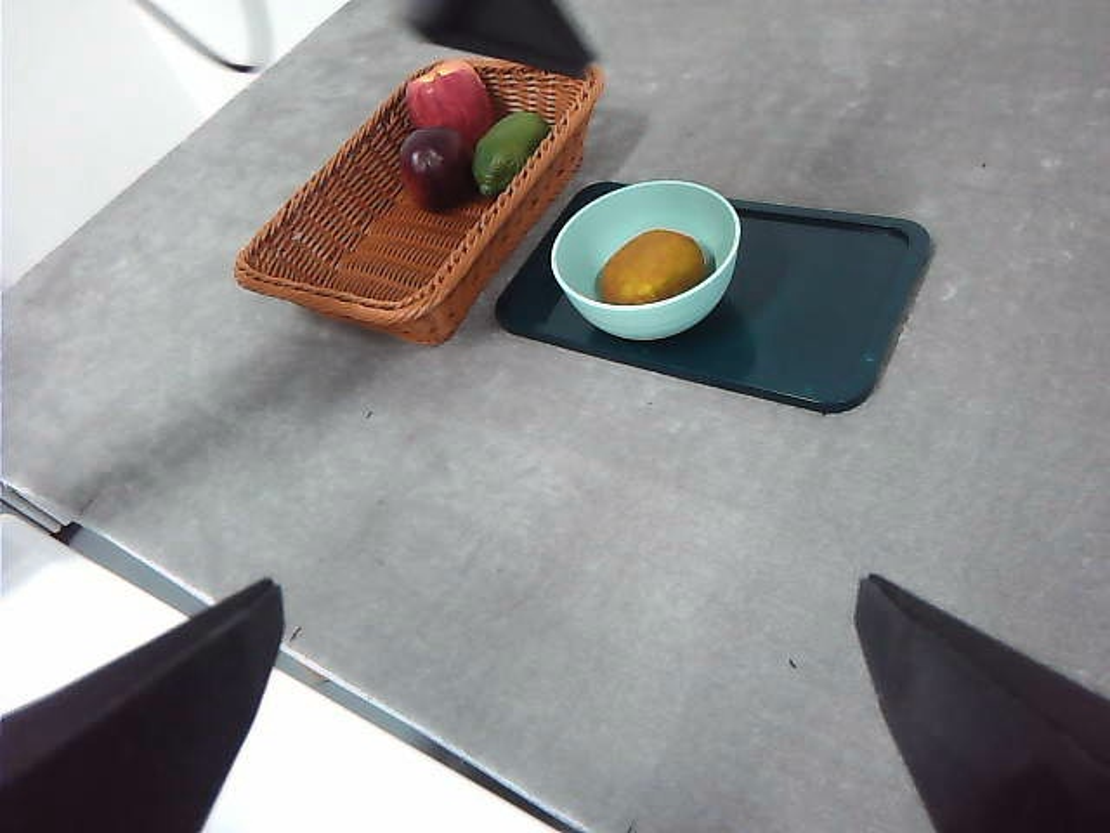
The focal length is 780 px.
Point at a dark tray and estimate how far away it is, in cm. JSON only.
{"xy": [816, 313], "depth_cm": 49.5}
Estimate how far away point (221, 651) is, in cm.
10.4
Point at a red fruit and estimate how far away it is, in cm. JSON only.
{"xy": [450, 96], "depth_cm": 63.8}
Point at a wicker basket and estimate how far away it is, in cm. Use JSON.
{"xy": [375, 252], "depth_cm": 63.6}
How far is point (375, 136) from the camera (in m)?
0.653
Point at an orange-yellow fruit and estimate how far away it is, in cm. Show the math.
Pixel: (652, 266)
Opposite edges: (597, 289), (700, 248)
Size in pixels = sqrt((700 - 597)^2 + (289 - 248)^2) = 111 px
Physical size ≈ 7.1 cm
Depth = focal length * physical size / size in pixels = 780 * 7.1 / 111 = 49.9 cm
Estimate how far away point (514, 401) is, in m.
0.517
